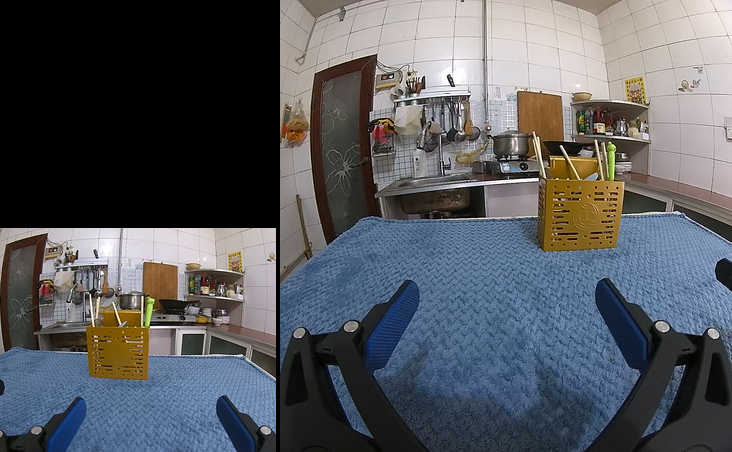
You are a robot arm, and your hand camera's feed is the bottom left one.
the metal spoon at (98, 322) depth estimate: 1.4 ft.
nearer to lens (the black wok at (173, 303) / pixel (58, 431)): Pixel (58, 431).
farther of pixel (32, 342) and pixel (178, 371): Pixel (32, 342).
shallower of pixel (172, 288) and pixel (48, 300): Pixel (48, 300).
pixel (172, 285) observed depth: 5.9 ft.
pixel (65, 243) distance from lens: 4.7 ft.
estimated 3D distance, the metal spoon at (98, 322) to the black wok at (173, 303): 3.9 ft.
